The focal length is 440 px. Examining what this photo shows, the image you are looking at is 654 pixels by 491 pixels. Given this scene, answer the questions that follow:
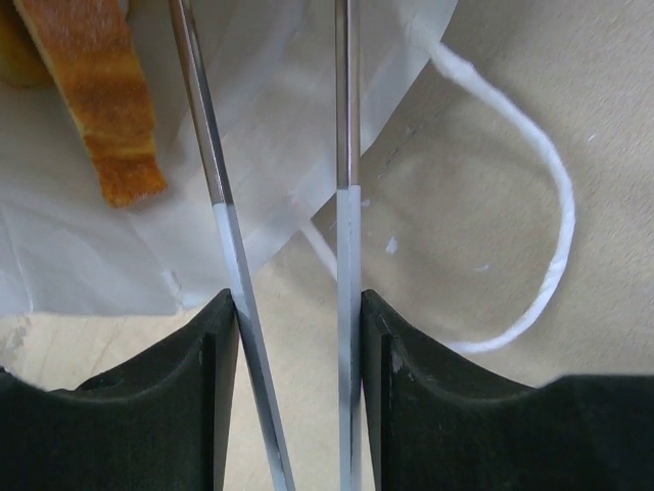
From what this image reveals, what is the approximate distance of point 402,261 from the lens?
0.189 m

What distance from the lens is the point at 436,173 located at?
0.585 feet

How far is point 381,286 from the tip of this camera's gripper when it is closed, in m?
0.056

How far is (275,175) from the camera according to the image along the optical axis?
8.05 inches

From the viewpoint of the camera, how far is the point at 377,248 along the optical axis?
0.193m

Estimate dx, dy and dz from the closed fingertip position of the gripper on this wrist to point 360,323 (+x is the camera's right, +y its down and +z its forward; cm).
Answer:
(1.9, 0.5, -1.8)

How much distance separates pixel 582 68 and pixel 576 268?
0.227 ft

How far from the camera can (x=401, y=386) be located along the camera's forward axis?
0.079 meters

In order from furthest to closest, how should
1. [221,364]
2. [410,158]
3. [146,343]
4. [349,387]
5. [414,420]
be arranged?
[146,343] → [410,158] → [349,387] → [221,364] → [414,420]

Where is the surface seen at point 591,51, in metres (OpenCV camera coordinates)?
(0.088, -0.065, 0.152)

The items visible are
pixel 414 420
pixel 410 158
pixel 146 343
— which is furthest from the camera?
pixel 146 343

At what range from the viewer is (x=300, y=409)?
222mm

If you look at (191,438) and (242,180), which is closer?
(191,438)

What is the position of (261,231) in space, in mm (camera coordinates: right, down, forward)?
(-31, -7, 208)

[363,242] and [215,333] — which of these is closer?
[215,333]

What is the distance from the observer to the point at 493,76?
16.5 centimetres

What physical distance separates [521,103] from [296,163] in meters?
0.093

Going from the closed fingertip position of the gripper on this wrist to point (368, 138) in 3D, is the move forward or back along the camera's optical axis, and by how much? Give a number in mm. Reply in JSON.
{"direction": "forward", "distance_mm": 36}

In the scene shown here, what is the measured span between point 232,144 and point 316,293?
81mm

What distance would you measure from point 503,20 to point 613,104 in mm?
48

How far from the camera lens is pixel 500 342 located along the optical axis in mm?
177

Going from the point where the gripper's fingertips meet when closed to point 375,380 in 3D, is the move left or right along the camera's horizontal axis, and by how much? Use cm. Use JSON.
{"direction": "right", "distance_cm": 2.0}

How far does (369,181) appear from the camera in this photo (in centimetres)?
19.0

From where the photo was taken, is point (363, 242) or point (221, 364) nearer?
point (221, 364)

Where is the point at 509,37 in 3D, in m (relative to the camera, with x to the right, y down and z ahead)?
(0.065, -0.074, 0.161)

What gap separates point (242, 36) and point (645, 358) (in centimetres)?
20.5

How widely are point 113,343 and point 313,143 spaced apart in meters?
0.188
